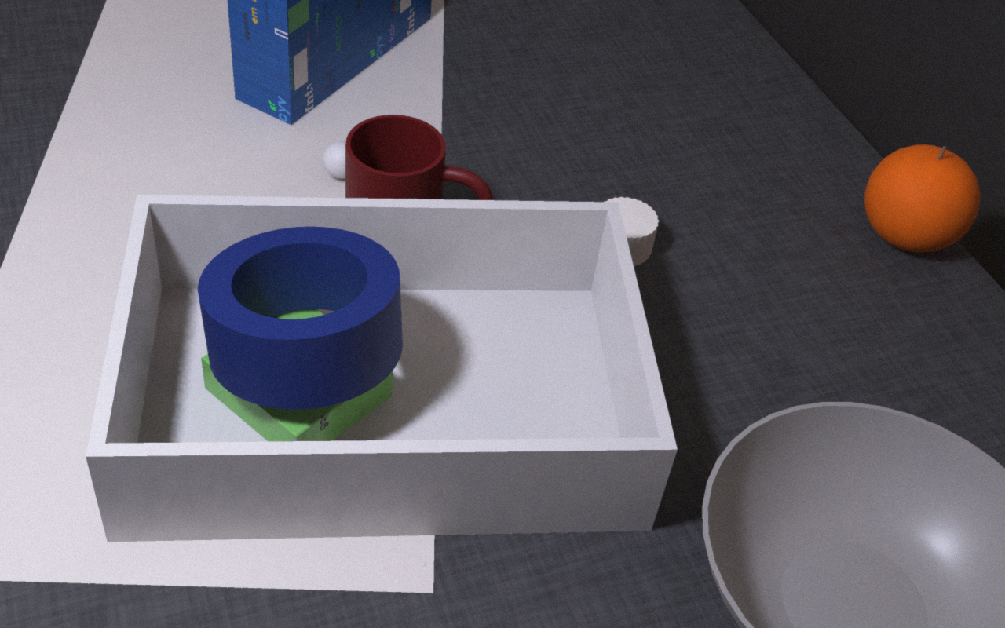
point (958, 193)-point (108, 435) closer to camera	Point (108, 435).
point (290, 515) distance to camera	634 millimeters.
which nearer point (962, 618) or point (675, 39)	Point (962, 618).
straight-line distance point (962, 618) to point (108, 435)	463 millimeters.
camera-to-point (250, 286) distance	692 millimeters.
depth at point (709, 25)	1068 millimeters.
